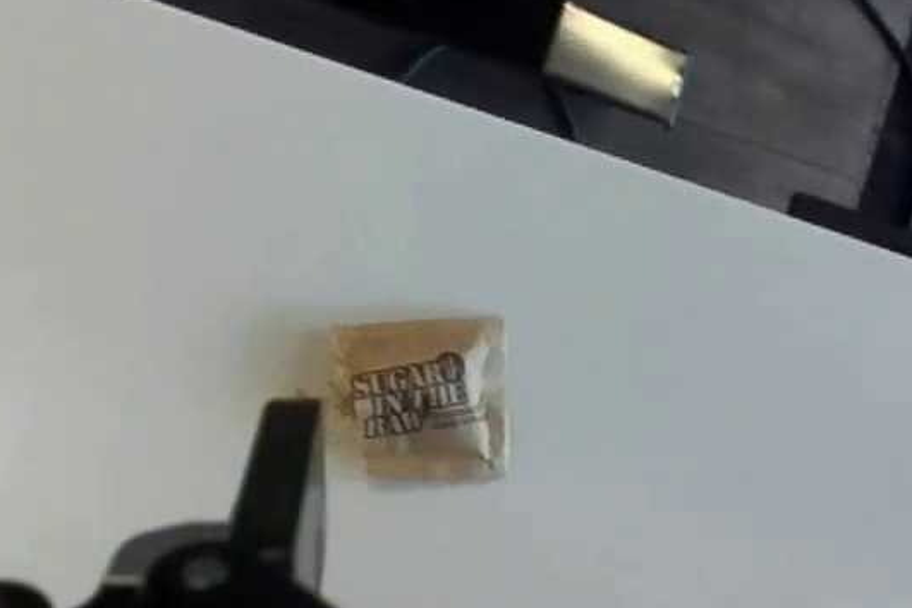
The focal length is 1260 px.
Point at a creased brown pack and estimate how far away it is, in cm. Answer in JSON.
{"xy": [418, 370], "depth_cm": 37.9}
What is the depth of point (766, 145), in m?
1.210
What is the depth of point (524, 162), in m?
0.397
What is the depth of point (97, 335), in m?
0.385
